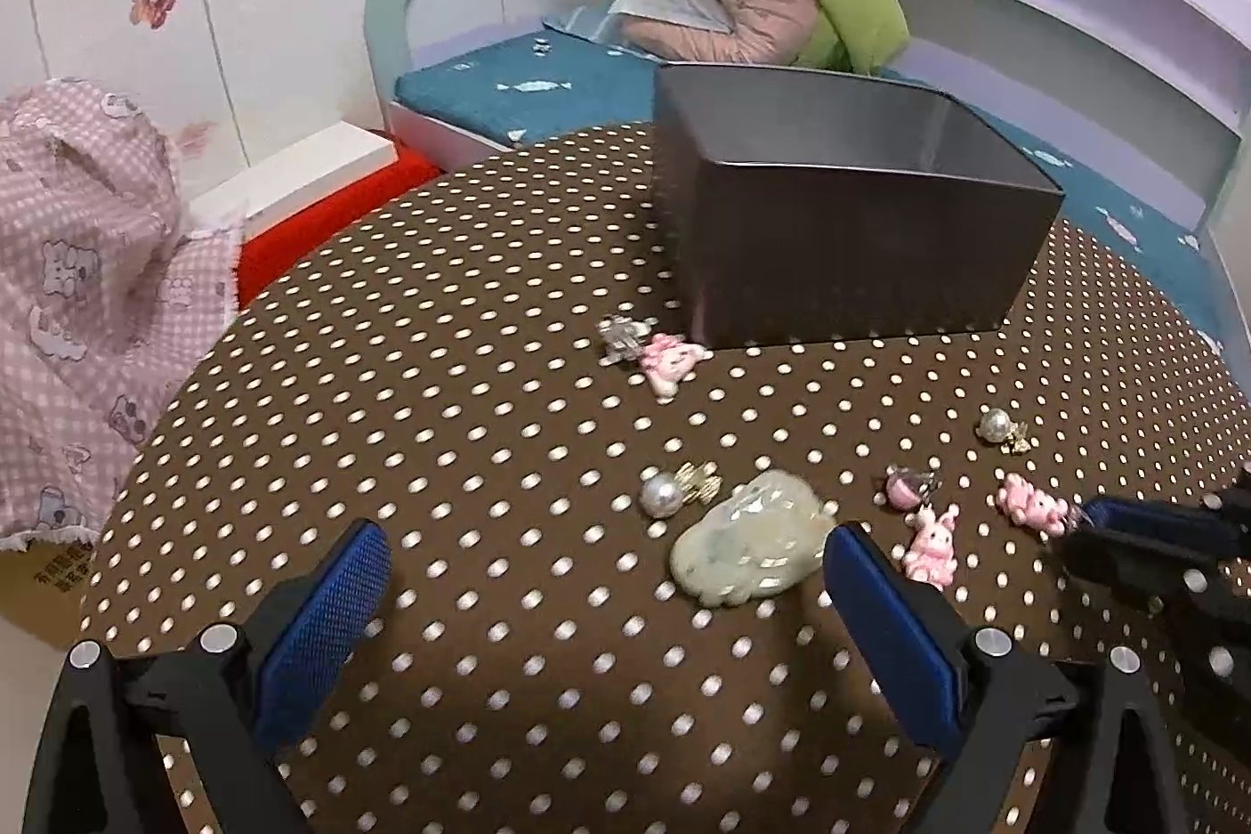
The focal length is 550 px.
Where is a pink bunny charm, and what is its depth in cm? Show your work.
Pixel: (667, 358)
Endpoints: (649, 383), (684, 340)
Size in the image = sqrt((684 - 649)^2 + (383 - 340)^2) = 55 px
Physical size ≈ 1.8 cm
Distance = focal length * physical size / size in the image = 550 * 1.8 / 55 = 18.0 cm
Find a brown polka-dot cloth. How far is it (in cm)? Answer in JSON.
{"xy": [549, 752], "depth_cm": 10.0}
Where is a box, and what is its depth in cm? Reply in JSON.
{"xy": [820, 206], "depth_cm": 14.0}
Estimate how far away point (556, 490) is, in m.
0.146
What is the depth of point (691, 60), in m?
1.157
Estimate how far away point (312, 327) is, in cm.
19.2
